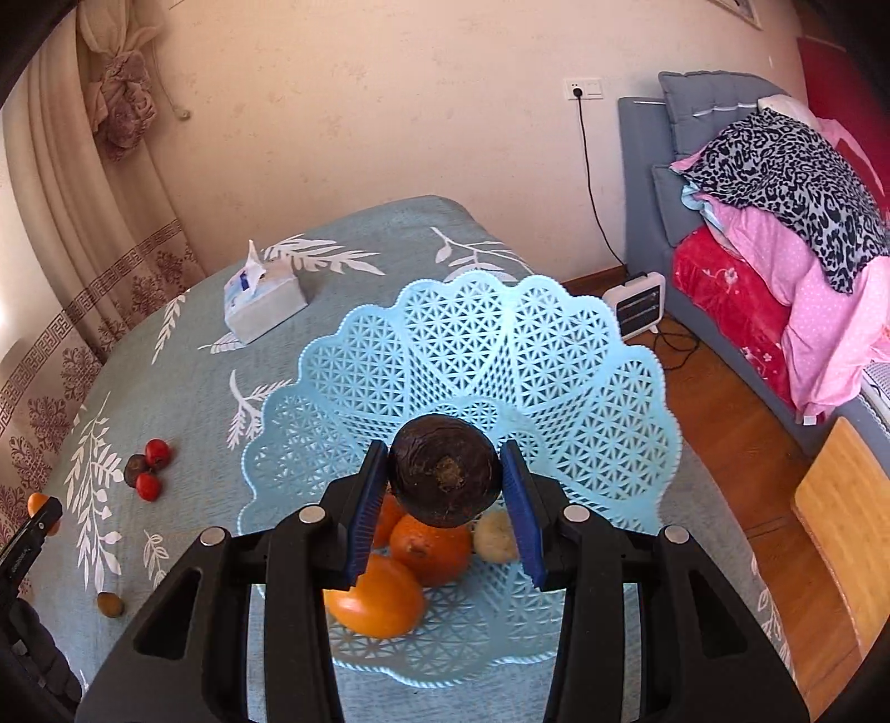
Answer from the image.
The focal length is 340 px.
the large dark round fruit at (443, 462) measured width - 38 mm
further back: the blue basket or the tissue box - the tissue box
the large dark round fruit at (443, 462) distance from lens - 112 mm
